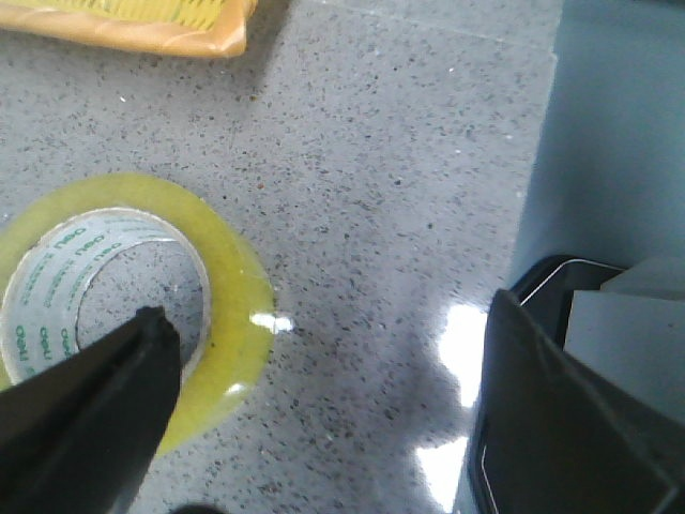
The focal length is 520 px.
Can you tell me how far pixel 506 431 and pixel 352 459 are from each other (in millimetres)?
141

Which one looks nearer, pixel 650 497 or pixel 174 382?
pixel 650 497

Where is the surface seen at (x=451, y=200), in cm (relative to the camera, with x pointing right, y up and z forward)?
(5.0, 1.5, 24.5)

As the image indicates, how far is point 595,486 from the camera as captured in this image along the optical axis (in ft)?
0.236

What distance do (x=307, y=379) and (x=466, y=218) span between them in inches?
4.02

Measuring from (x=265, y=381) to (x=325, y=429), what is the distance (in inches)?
1.32

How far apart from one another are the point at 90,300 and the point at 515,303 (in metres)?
0.210

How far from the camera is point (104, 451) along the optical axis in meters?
0.080

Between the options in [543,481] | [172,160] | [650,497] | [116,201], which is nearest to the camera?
[650,497]

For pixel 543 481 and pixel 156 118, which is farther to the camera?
pixel 156 118

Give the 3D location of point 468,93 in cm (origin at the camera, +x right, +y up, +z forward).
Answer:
(6.1, 6.8, 25.7)

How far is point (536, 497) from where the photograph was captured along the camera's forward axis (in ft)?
0.281

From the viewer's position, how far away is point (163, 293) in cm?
24.7

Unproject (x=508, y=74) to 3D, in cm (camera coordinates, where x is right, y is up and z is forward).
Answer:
(8.1, 7.7, 25.8)

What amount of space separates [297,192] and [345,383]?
0.300 ft

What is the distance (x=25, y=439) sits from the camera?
65 mm

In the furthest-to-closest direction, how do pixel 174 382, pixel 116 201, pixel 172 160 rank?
pixel 172 160 > pixel 116 201 > pixel 174 382

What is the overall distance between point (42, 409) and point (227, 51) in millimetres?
148

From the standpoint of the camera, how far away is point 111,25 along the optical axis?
0.197m

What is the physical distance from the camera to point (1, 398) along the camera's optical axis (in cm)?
7.3

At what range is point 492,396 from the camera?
10.5 cm

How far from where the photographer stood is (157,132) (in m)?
0.266

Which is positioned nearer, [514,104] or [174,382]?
[174,382]
